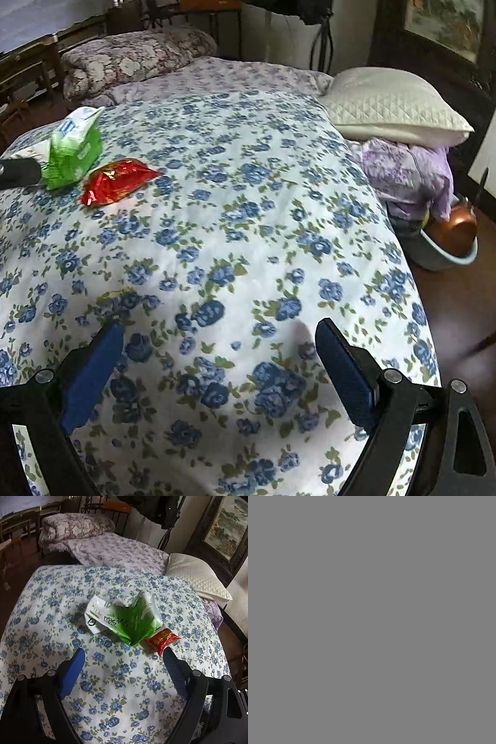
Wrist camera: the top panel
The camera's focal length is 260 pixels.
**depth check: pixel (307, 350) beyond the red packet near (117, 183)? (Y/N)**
N

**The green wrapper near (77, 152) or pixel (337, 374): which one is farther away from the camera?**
the green wrapper near (77, 152)

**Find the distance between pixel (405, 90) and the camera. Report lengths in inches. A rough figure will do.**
17 in

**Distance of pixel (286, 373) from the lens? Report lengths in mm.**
113 mm

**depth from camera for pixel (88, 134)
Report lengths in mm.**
177 mm

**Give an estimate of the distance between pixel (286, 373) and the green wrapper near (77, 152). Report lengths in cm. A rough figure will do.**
21 cm

